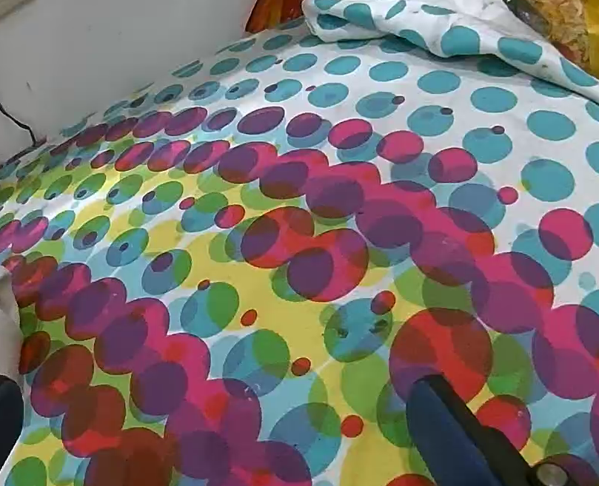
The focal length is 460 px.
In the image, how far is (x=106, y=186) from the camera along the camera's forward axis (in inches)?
10.04

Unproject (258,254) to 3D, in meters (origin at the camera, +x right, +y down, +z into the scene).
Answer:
(-0.017, 0.004, 0.184)

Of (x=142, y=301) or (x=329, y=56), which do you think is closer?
(x=142, y=301)

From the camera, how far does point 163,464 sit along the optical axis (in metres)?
0.130

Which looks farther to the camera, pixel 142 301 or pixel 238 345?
pixel 142 301

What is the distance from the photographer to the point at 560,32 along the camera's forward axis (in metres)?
0.202

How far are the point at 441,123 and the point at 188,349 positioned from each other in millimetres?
153

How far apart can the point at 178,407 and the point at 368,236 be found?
93 mm

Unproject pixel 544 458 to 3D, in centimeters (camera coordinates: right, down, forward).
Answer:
(7.0, 5.7, 10.2)

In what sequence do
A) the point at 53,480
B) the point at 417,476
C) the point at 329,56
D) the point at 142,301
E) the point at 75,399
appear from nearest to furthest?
the point at 417,476
the point at 53,480
the point at 75,399
the point at 142,301
the point at 329,56

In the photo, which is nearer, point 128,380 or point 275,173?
point 128,380

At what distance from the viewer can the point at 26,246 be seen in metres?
0.240

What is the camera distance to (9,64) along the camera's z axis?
289mm

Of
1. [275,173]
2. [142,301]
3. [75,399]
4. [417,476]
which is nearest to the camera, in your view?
[417,476]

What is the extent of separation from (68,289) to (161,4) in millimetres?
239

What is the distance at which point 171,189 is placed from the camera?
0.232 m

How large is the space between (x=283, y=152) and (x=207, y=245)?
6.5 cm

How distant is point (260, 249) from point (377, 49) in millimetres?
171

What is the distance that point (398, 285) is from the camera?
15.4 cm

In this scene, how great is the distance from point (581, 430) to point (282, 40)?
1.037 ft

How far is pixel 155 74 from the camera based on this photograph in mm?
346

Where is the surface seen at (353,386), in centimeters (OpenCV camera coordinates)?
(1.7, 4.3, 13.4)

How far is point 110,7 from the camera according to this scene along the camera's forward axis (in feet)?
0.975
